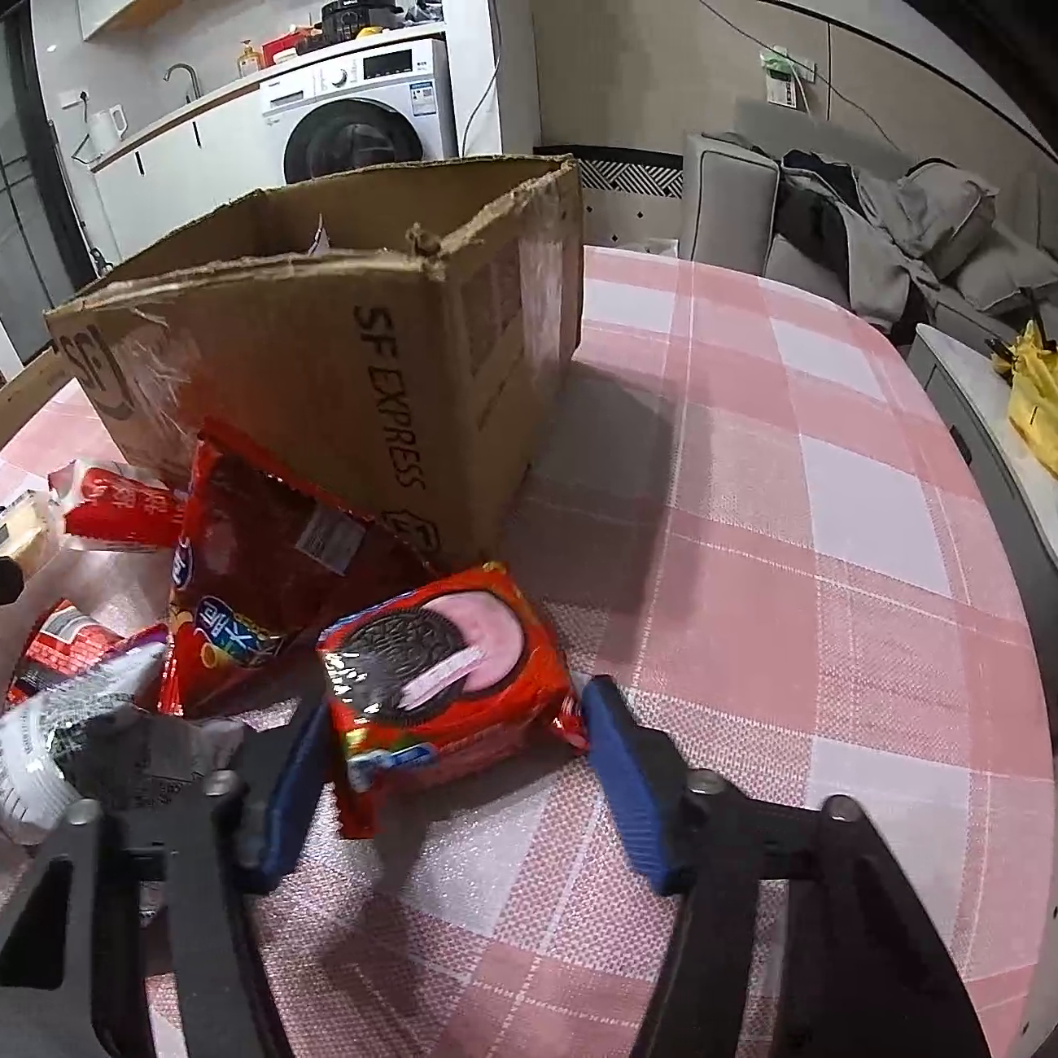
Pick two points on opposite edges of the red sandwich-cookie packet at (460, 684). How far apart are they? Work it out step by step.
True span ≈ 5.8 cm
Endpoints: (336, 735), (556, 646)
Span in pixels = √((556 - 336)² + (735 - 646)²) = 237 px
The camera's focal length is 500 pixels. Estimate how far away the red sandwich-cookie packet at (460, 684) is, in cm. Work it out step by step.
Distance = focal length · true span / span in pixels = 500 · 5.8 / 237 = 12.2 cm
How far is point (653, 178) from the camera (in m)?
1.44
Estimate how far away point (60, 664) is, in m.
0.14
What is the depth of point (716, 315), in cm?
30.7
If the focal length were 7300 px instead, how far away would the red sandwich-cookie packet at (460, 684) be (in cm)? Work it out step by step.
Distance = focal length · true span / span in pixels = 7300 · 5.8 / 237 = 178.6 cm
